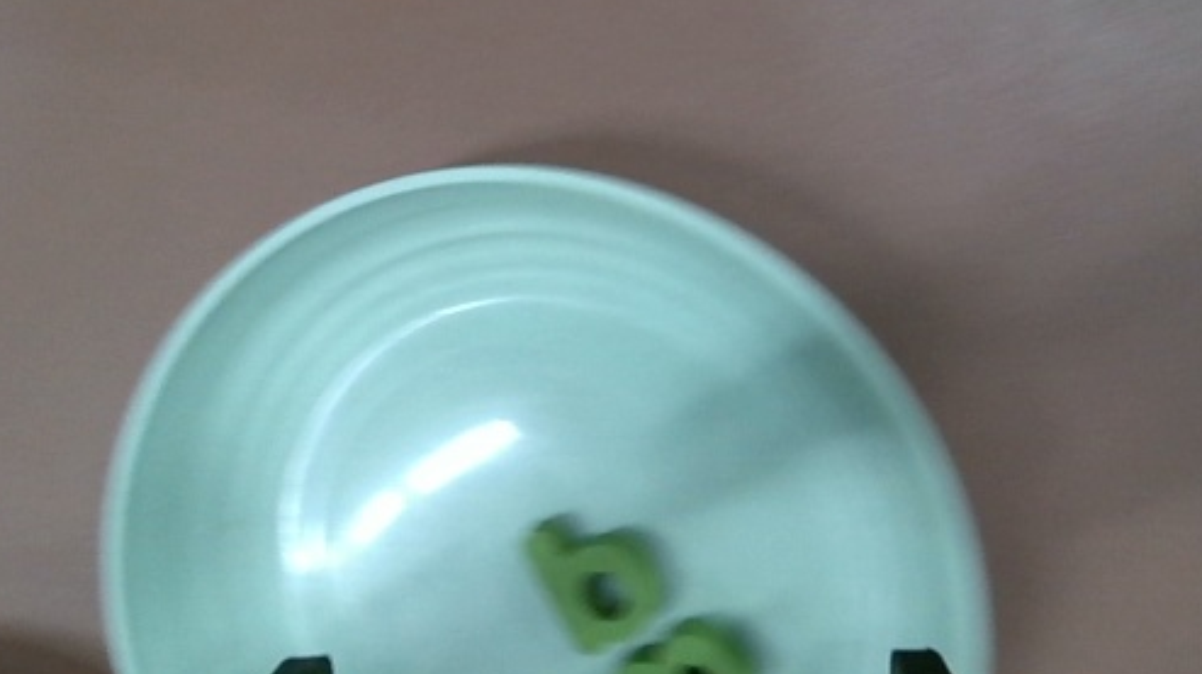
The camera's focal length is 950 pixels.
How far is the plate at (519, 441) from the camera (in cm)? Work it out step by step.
Actual size ≈ 19.4 cm
Opposite edges: (105, 534), (974, 534)
Size in the image = 974 − 105 = 869 px
Depth = focal length × actual size ÷ size in the image = 950 × 19.4 ÷ 869 = 21.2 cm
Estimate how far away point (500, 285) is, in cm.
21.5
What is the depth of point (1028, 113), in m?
0.197
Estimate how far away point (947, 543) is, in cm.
18.6
